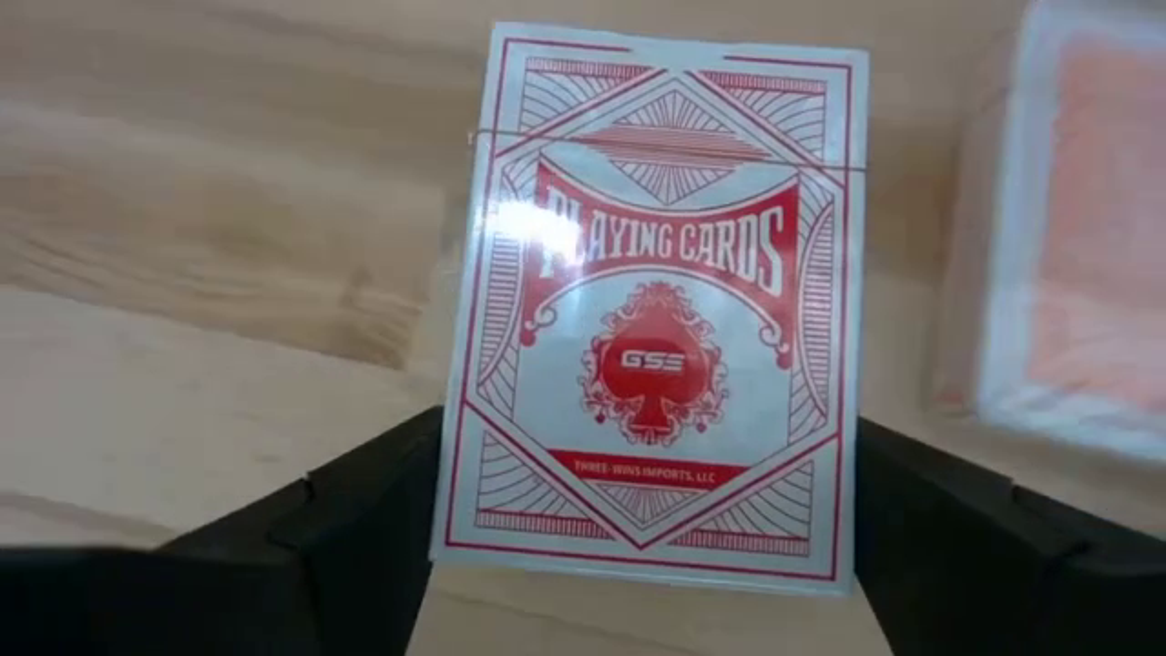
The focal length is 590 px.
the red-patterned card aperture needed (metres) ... 0.07
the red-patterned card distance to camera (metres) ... 0.10
